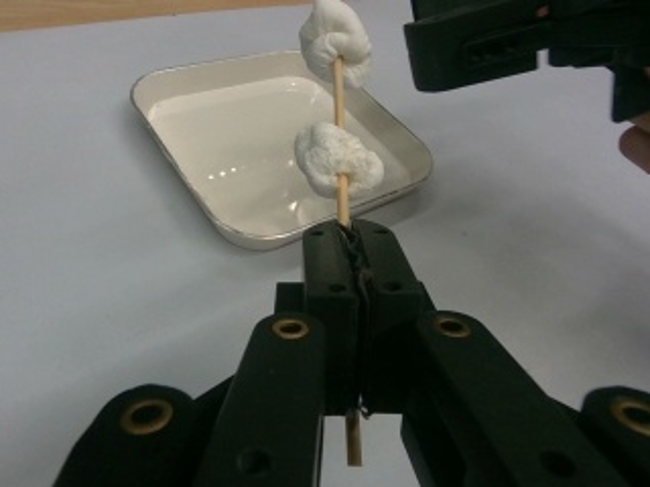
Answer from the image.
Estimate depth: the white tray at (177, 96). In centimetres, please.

29 centimetres.

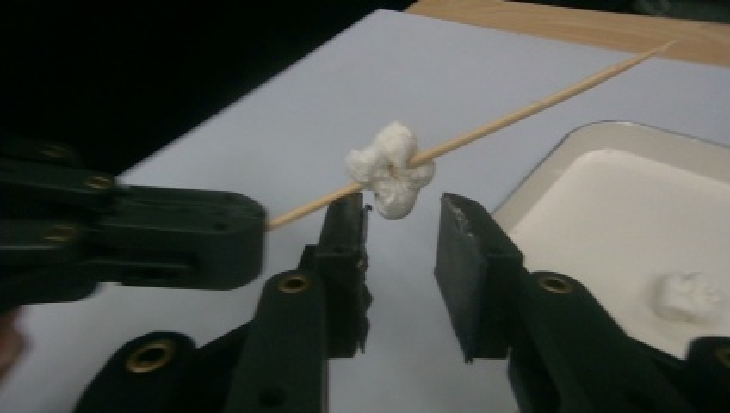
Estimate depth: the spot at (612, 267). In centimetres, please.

19 centimetres.

